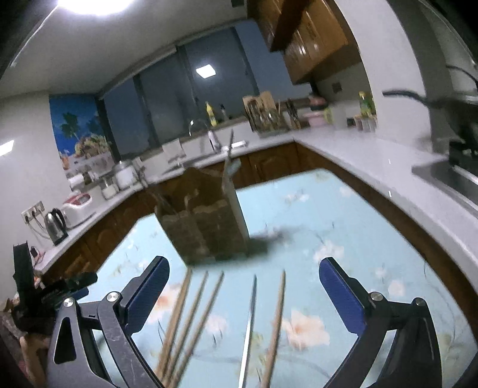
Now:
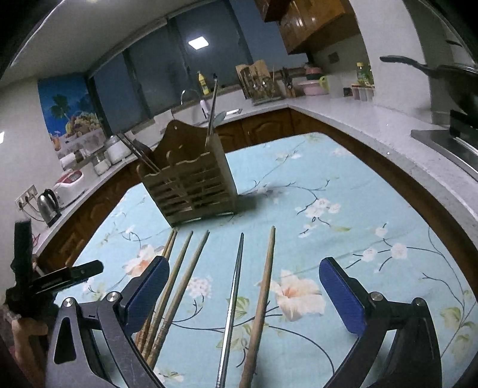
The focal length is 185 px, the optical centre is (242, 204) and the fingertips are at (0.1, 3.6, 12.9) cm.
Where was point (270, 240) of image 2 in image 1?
[281, 282]
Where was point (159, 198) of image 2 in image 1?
[175, 238]
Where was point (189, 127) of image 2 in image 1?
[206, 175]
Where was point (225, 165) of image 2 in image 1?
[238, 210]
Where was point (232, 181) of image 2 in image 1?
[244, 225]
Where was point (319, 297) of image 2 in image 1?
[324, 332]
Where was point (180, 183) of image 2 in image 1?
[196, 226]
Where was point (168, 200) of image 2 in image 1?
[184, 241]
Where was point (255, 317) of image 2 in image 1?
[268, 350]
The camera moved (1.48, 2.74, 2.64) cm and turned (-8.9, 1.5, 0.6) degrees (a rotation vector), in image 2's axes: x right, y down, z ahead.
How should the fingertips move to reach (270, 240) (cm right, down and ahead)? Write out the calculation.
Match in image 1: (281, 282)
Lens distortion: too large to triangulate
Depth by eye ≈ 24.5 cm
Right of the camera ≈ 3.8 cm
Down from the camera ≈ 4.9 cm
Offset = (right, down, depth) - fingertips = (3.8, 4.9, 24.5) - (0.1, 3.6, 12.9) = (3.7, 1.3, 11.6) cm
If I closed now, would that point be between the fingertips? no
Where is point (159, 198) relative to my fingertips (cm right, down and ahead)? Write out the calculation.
Match in image 1: (175, 238)
Lens distortion: too large to triangulate
Depth by eye ≈ 31.1 cm
Right of the camera ≈ -15.2 cm
Down from the camera ≈ -1.2 cm
Offset = (right, down, depth) - fingertips = (-15.2, -1.2, 31.1) - (0.1, 3.6, 12.9) = (-15.3, -4.8, 18.2) cm
If I closed now, would that point be between the fingertips? no
